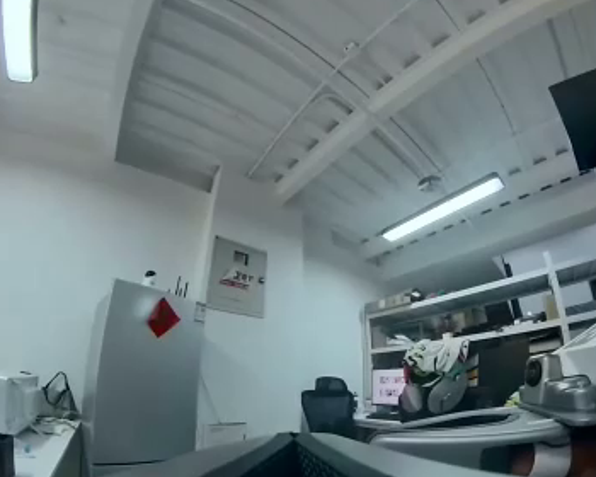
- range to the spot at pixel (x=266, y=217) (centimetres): 239.1
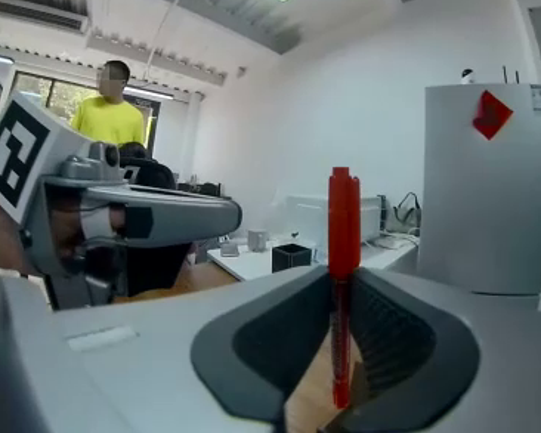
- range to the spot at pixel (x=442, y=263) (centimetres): 70.8
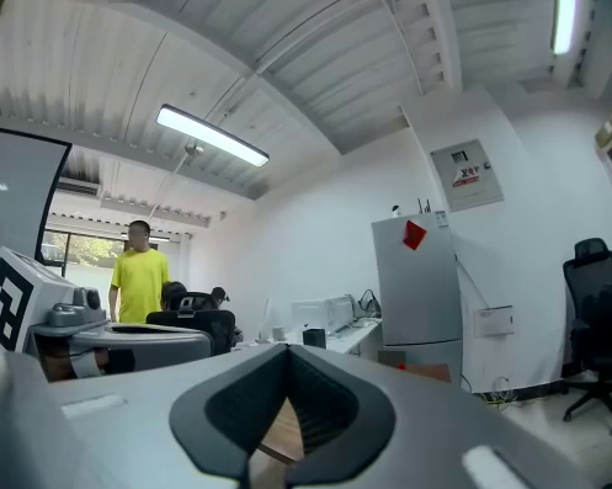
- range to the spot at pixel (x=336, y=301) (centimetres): 131.7
